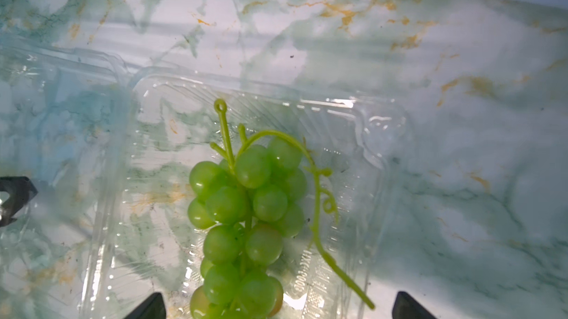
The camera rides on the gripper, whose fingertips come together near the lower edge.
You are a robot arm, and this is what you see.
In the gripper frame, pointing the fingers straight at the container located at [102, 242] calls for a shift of 14.8 cm to the left and 5.2 cm down.
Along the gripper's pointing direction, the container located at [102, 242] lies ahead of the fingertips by 9.0 cm.
